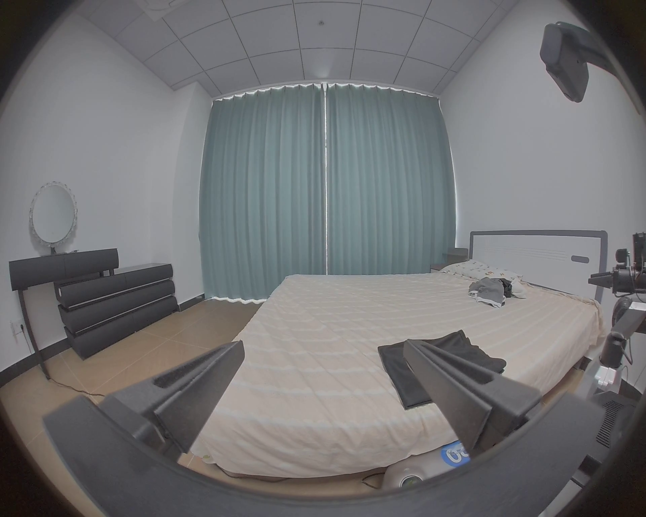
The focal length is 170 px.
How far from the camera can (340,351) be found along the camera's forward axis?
482mm

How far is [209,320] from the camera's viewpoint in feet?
4.815

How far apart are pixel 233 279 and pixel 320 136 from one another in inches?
80.89

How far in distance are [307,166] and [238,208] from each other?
970 mm

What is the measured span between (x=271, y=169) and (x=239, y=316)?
5.566 feet

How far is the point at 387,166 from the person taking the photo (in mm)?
1863

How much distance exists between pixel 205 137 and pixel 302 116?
1369 mm

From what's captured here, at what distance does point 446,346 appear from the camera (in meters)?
0.430

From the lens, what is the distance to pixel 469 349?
15.54 inches

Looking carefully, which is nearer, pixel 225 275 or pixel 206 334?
pixel 206 334

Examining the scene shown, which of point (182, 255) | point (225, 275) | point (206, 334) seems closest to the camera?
point (206, 334)

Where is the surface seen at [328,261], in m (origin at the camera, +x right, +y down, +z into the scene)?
(0.074, 0.026, 2.010)

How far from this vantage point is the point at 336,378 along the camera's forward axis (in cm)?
37.3

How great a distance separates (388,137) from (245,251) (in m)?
2.249

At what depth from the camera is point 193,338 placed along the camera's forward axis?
111.1 centimetres

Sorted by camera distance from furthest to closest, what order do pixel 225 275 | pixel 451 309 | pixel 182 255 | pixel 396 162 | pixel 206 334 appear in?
pixel 225 275 → pixel 396 162 → pixel 182 255 → pixel 206 334 → pixel 451 309

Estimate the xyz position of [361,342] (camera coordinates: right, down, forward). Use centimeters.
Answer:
(12.8, 27.3, 53.2)

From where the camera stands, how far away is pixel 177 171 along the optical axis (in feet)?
4.844

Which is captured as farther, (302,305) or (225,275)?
(225,275)

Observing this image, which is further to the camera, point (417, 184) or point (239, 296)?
point (239, 296)

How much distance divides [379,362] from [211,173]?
2576 millimetres

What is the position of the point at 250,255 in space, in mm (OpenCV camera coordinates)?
(-871, -38, 2018)

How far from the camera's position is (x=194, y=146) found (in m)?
1.665
